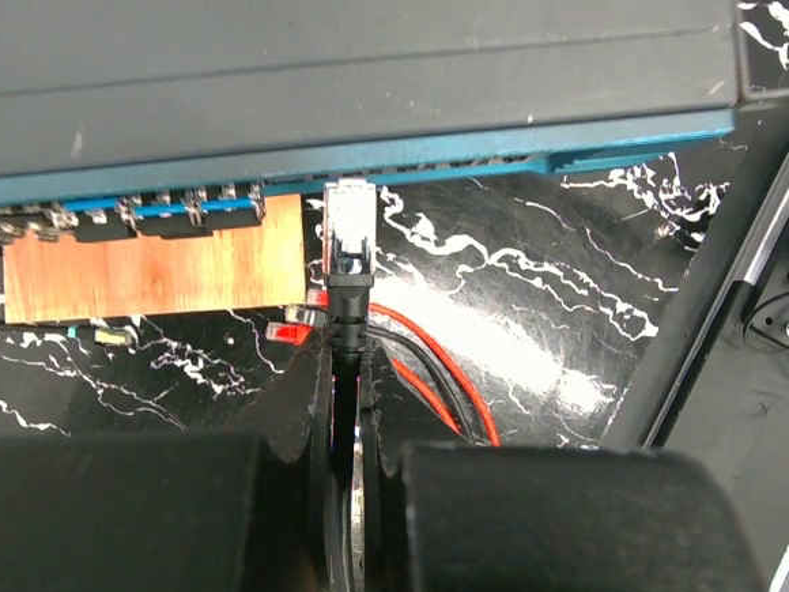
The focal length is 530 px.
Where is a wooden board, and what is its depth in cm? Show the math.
Position in the image: (240, 268)
Endpoints: (4, 275), (302, 248)
Size in the image = √((302 − 4)² + (275 − 248)²) = 299 px
True size ≈ 22.3 cm
Distance = focal length × true size / size in the image = 530 × 22.3 / 299 = 39.5 cm
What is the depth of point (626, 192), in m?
0.420
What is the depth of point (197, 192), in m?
0.113
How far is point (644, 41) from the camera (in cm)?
10.6
